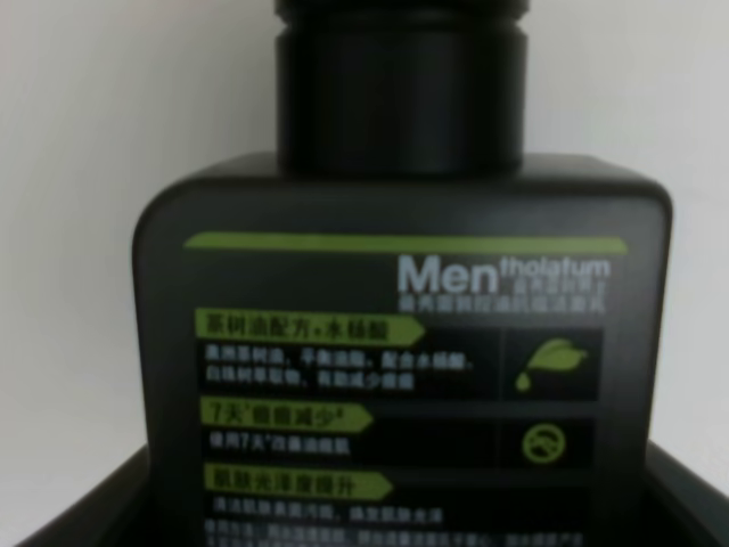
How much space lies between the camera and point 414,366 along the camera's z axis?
7.9 cm

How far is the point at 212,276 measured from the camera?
78mm

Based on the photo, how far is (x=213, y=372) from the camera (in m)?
0.08

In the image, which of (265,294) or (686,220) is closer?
(265,294)

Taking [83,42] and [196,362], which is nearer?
[196,362]

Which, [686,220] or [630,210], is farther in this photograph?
[686,220]

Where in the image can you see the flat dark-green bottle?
(399, 353)

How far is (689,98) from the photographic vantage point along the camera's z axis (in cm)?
14.2

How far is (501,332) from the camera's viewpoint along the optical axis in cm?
7.7

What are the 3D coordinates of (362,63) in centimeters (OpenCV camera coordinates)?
(-0.1, -2.4, 7.9)

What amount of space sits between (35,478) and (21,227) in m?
0.06

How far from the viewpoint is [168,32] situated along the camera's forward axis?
0.471 feet

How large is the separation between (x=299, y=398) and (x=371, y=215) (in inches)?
0.90

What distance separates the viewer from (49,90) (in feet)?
0.49

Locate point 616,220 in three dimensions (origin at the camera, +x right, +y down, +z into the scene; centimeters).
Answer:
(2.7, -0.6, 7.5)

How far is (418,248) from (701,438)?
0.12 m

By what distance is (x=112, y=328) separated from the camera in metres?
0.16

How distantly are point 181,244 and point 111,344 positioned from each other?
0.09m
